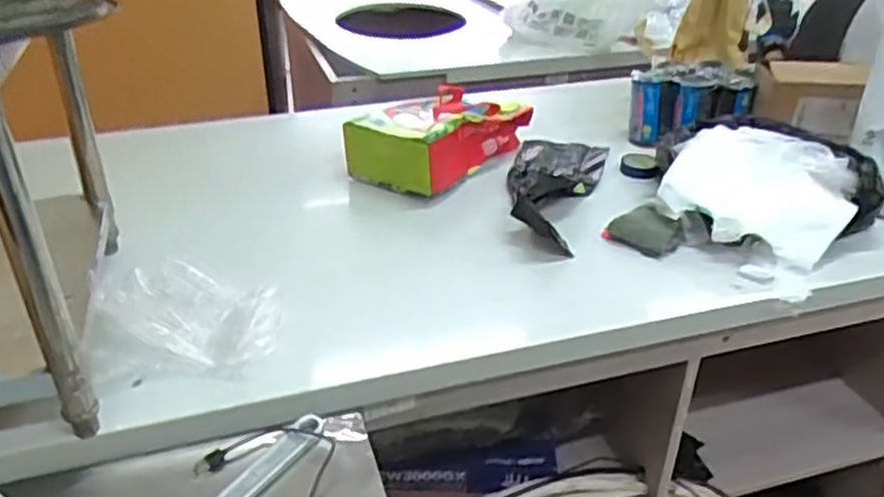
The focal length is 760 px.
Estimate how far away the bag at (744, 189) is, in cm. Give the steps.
Edges: (672, 147), (857, 210)
Actual size ≈ 27.5 cm
Size in the image = √((857 - 672)² + (210 - 147)²) = 195 px
Depth = focal length · actual size / size in the image = 760 · 27.5 / 195 = 107.2 cm
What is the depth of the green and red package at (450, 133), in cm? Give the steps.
Edges: (348, 174), (530, 105)
Actual size ≈ 32.0 cm
Size in the image = √((530 - 348)² + (174 - 105)²) = 195 px
Depth = focal length · actual size / size in the image = 760 · 32.0 / 195 = 124.7 cm
